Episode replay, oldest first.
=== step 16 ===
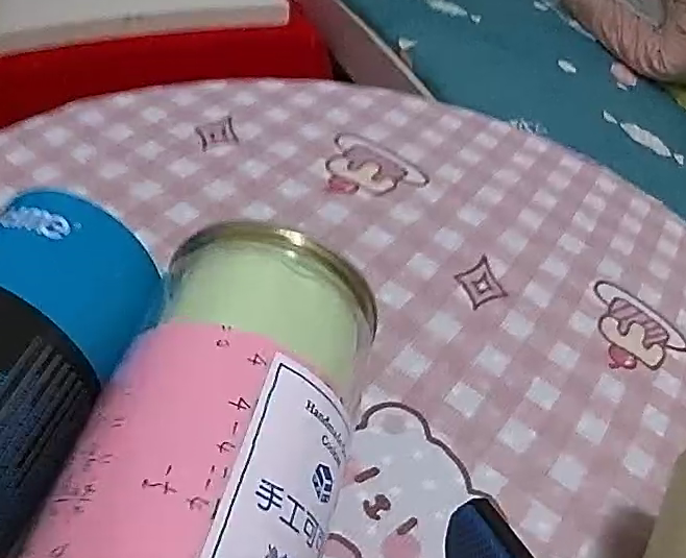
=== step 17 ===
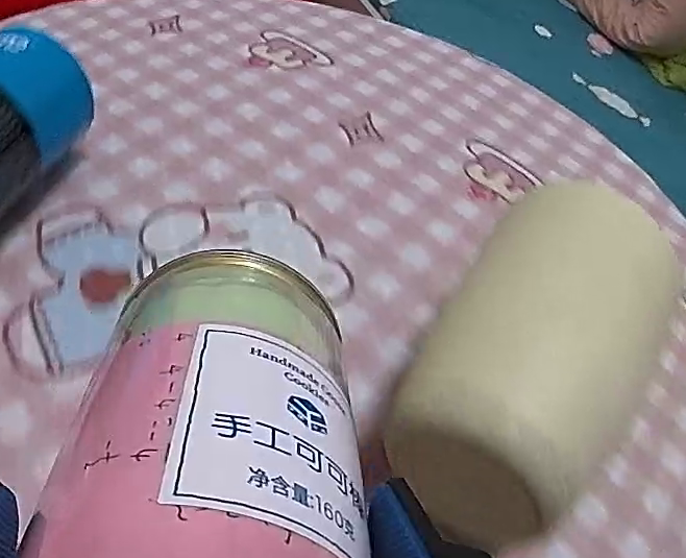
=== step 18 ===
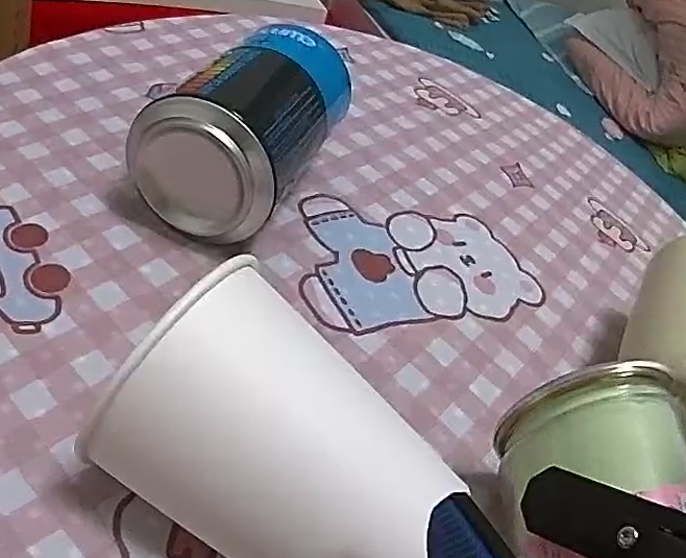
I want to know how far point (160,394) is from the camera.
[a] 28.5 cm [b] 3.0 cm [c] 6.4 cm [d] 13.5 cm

d

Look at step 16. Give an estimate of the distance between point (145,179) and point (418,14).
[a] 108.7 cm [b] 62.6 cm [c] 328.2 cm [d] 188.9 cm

a

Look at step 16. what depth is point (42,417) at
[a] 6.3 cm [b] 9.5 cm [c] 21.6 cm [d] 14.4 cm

d

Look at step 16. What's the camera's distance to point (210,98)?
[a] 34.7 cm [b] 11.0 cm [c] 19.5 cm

a

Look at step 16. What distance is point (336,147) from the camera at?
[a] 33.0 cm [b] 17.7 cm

a

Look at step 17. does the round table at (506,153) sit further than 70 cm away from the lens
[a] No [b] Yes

a

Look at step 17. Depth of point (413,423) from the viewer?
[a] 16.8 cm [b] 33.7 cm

a

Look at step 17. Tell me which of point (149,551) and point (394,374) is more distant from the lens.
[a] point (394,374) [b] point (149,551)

a

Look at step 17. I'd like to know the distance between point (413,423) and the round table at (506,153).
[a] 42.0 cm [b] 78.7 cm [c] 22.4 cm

c

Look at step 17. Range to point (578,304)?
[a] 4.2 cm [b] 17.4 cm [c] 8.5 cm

b

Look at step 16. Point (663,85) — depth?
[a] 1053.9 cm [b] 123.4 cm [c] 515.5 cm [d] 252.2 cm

b

